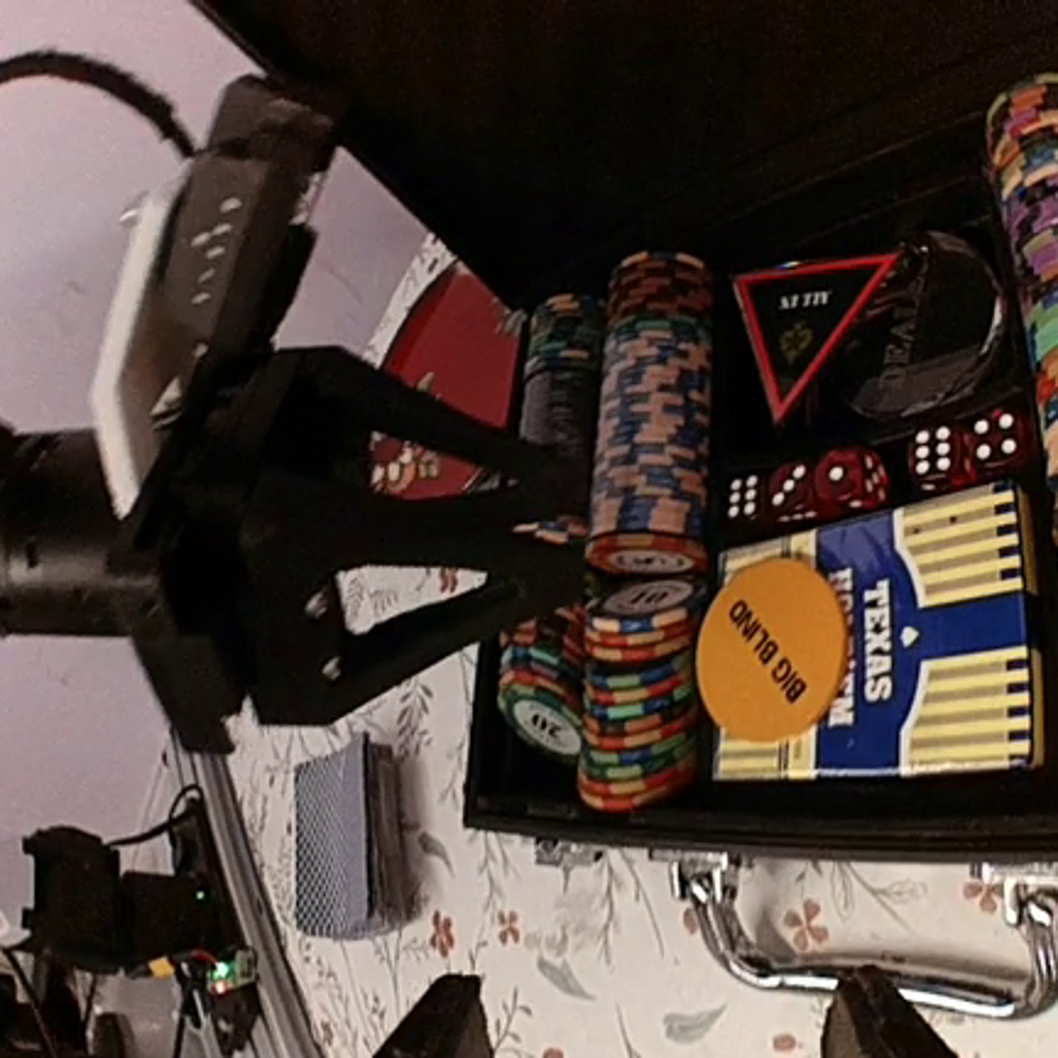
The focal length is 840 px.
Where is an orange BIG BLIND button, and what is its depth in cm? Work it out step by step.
Position in the image: (775, 635)
Opposite edges: (771, 559), (771, 740)
Size in the image = 740 - 559 = 181 px
True size: about 4.8 cm
Distance = focal length * true size / size in the image = 840 * 4.8 / 181 = 22.3 cm
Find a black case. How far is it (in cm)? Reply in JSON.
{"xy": [562, 135], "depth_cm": 26.4}
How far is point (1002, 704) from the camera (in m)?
0.167
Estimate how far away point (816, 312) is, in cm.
23.6
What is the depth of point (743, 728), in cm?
21.4
